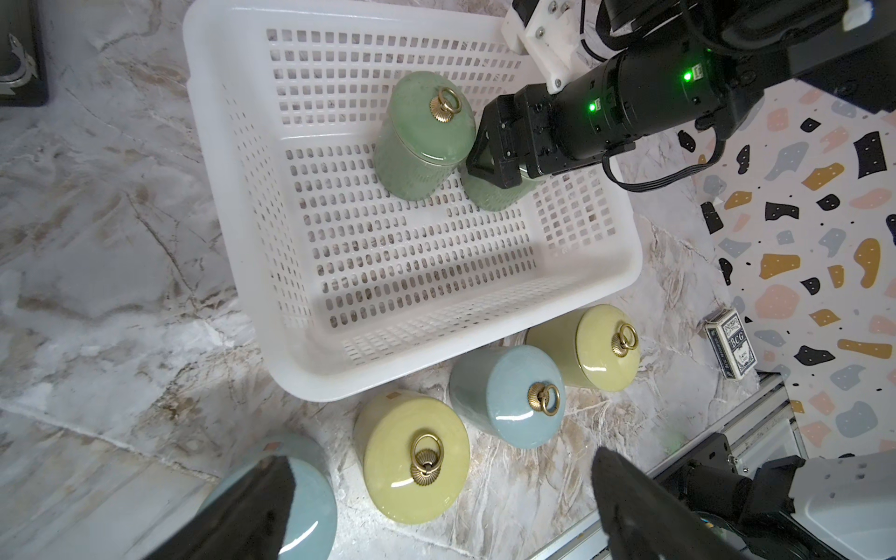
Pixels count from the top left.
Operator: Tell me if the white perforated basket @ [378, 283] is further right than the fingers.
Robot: No.
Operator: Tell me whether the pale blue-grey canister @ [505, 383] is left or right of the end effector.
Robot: Right.
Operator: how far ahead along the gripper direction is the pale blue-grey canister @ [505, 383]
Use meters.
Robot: Approximately 0.133 m.
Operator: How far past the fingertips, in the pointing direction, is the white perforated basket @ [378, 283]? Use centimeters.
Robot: Approximately 22.0 cm.
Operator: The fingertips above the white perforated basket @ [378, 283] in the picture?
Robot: No.
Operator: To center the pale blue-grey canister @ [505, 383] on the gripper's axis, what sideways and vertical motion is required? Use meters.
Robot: Right 0.051 m / down 0.091 m.
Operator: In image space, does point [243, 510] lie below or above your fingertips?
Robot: Below.
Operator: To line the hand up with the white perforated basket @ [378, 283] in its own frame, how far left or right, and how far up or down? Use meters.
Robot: Left 0.065 m / down 0.048 m.
